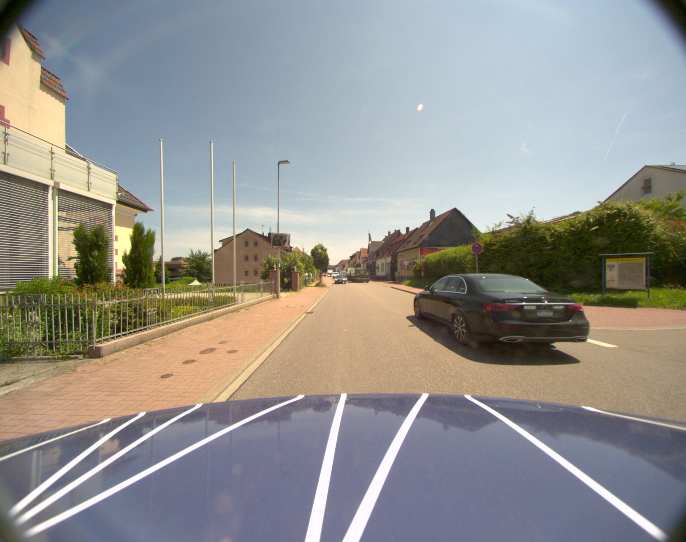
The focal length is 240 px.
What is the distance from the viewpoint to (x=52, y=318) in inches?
194

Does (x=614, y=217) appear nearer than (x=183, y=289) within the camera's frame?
Yes

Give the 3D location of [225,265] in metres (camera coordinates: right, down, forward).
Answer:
(-22.68, -1.65, 46.16)

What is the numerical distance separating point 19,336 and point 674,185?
50264mm

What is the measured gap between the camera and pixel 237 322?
8.10 meters

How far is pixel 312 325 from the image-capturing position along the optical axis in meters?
7.96

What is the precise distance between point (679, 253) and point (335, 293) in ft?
62.3

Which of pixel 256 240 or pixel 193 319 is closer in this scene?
pixel 193 319

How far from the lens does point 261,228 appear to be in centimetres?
5124

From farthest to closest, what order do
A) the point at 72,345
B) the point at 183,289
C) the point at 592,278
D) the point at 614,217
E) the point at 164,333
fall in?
the point at 183,289 → the point at 592,278 → the point at 614,217 → the point at 164,333 → the point at 72,345

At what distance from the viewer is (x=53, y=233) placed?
753 centimetres

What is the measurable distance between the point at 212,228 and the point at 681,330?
14.7 meters

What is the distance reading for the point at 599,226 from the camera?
34.1ft

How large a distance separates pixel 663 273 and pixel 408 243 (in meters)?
26.3

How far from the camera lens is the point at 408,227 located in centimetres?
4653

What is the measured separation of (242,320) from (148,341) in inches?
129

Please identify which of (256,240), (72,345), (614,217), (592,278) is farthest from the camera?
(256,240)

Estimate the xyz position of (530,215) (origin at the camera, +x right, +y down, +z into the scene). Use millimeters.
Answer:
(8780, -2765, 11380)

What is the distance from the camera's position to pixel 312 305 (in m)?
12.6

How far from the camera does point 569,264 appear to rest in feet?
35.0

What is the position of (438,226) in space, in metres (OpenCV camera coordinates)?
(11.83, -5.97, 30.18)

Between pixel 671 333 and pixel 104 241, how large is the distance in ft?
48.5

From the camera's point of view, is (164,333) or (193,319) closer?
(164,333)
